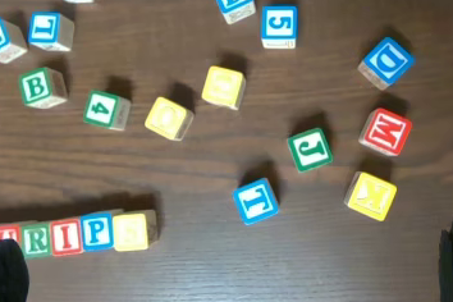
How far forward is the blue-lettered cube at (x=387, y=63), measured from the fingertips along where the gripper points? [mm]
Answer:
approx. 256 millimetres
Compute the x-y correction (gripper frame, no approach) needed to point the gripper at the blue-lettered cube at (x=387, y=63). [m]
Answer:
right 0.134 metres, then down 0.034 metres
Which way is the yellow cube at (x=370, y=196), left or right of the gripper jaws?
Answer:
right
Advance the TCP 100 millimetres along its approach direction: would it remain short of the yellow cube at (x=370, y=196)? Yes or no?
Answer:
yes
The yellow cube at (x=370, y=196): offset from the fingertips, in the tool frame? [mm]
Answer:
right 117 millimetres, then down 129 millimetres, then forward 204 millimetres
